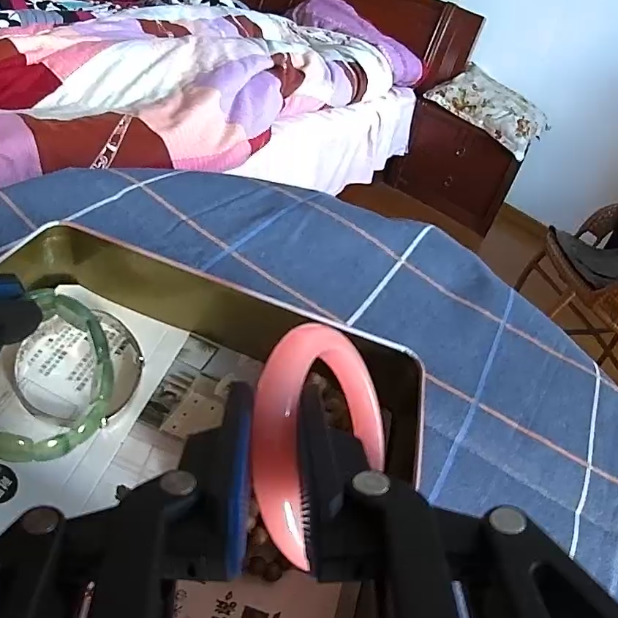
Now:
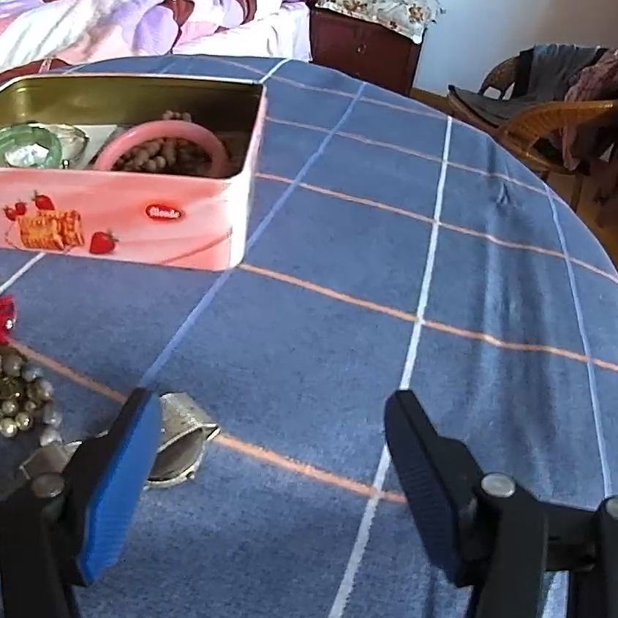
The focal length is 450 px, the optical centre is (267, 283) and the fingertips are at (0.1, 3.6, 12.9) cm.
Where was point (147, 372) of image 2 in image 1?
out of view
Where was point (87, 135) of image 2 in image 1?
[141, 348]
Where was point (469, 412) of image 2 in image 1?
out of view
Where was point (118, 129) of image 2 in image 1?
[191, 344]
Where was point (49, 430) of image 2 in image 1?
out of view
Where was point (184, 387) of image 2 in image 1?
out of view
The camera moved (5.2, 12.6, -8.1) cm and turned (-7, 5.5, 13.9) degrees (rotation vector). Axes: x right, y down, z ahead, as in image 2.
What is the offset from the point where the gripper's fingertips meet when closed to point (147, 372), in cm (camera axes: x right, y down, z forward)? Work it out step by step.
Same point in image 1: out of view, so can't triangulate
Depth ≈ 16.2 cm
Right of the camera ≈ -4.5 cm
Down from the camera ≈ 3.3 cm
From the fingertips = (right, down, depth) − fingertips = (-4.5, 3.3, 16.2) − (0.1, 3.6, 12.9) = (-4.6, -0.3, 3.3) cm
Between the fingers? no
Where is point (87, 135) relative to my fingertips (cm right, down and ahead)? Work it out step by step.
Same point in image 1: (141, 348)
Lens distortion: too large to triangulate
Depth ≈ 29.6 cm
Right of the camera ≈ -13.1 cm
Down from the camera ≈ -10.8 cm
From the fingertips = (right, down, depth) − fingertips = (-13.1, -10.8, 29.6) − (0.1, 3.6, 12.9) = (-13.2, -14.4, 16.7) cm
Between the fingers? no
